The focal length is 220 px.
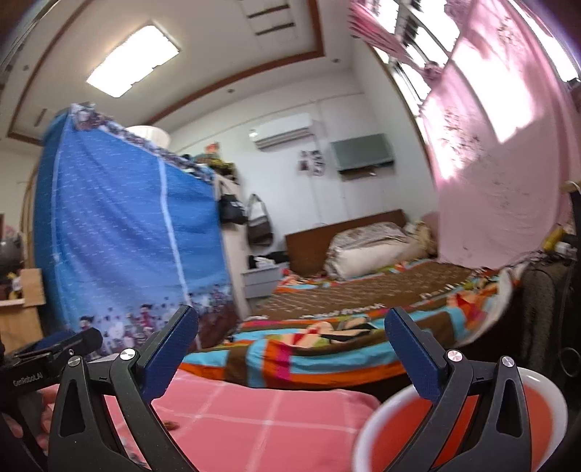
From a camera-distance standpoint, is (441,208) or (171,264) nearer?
(171,264)

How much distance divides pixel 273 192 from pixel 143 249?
193.5 centimetres

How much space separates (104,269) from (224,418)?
2.923 ft

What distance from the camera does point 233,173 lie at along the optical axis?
2.768 metres

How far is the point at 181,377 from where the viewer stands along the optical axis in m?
0.349

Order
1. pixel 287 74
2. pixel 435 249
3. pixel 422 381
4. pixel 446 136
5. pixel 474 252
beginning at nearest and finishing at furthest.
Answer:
pixel 422 381 → pixel 474 252 → pixel 446 136 → pixel 435 249 → pixel 287 74

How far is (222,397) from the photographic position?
0.278 meters

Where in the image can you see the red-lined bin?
(540, 417)

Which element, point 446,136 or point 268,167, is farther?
point 268,167

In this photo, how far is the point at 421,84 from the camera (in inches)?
48.91

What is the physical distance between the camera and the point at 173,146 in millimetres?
3130

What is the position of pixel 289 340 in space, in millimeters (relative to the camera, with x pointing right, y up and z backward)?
(6, -297, -637)

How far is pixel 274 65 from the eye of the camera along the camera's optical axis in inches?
90.87

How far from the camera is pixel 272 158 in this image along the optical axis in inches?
107.68

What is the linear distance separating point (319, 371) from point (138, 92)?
371.1 cm

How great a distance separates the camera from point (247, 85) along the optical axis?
2.597 meters

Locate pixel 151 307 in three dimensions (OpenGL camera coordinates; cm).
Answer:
(-69.0, -33.0, -94.7)

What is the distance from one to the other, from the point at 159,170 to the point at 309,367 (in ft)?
4.625
